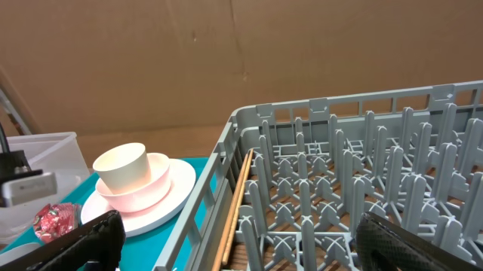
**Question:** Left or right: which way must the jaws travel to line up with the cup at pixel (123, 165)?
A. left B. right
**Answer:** A.

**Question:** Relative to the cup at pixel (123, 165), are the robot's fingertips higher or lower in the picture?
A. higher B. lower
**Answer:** B.

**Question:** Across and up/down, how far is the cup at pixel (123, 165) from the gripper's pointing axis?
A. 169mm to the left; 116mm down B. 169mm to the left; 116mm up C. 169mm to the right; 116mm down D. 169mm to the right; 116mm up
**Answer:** A.

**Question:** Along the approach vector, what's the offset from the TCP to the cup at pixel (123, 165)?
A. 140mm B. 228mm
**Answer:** B.

